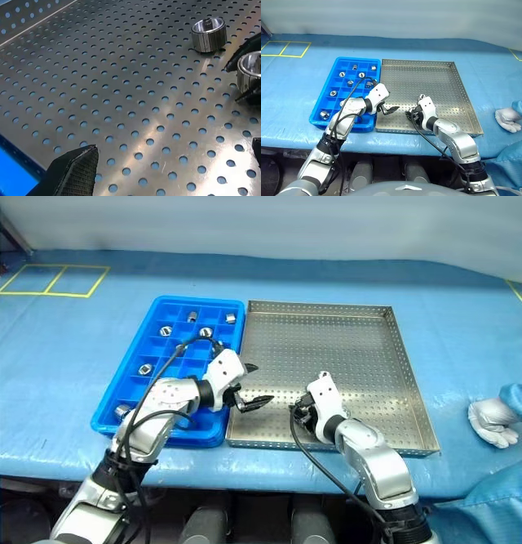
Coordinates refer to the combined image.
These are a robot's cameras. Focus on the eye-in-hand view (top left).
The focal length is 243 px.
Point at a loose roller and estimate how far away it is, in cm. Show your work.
Position in the image: (209, 32)
Endpoints: (206, 19), (211, 53)
Apparent span = sqrt((211 - 206)**2 + (53 - 19)**2) = 34 px
Actual span ~ 3.7 cm
Depth = focal length * actual span / apparent span = 243 * 3.7 / 34 = 26.4 cm
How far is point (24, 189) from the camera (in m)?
0.113
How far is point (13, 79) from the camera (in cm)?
27.6
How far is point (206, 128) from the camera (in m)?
0.200
